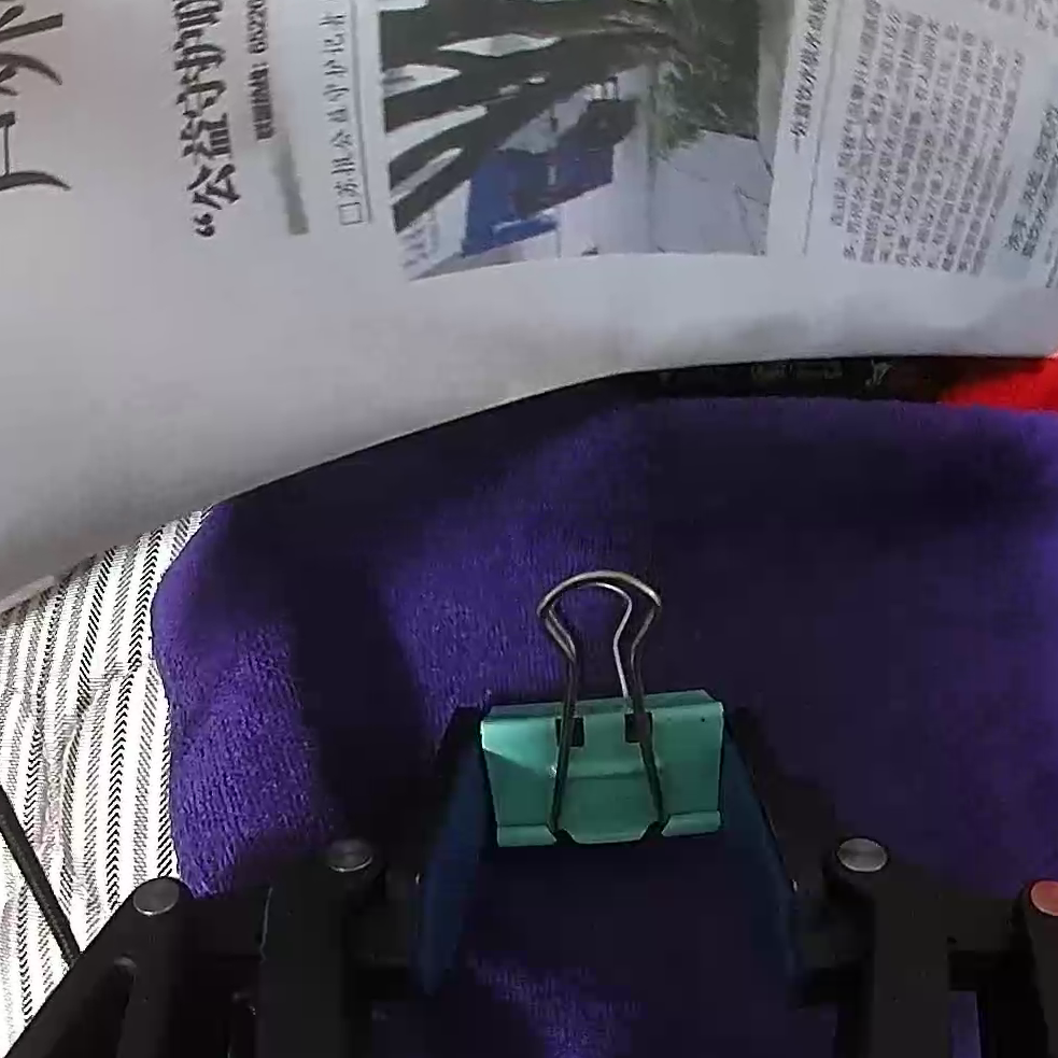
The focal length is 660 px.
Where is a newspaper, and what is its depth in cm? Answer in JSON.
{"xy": [215, 156], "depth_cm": 6.0}
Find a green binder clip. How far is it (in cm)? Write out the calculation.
Location: (628, 767)
Opposite edges: (491, 711), (718, 702)
Size in the image = sqrt((718 - 491)^2 + (711 - 702)^2) = 227 px
Real size ≈ 4.0 cm
Depth = focal length * real size / size in the image = 660 * 4.0 / 227 = 11.6 cm
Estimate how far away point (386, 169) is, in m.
0.074
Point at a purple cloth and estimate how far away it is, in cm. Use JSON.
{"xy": [945, 612], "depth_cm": 14.6}
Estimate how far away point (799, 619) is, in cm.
14.1
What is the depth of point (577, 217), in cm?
8.8
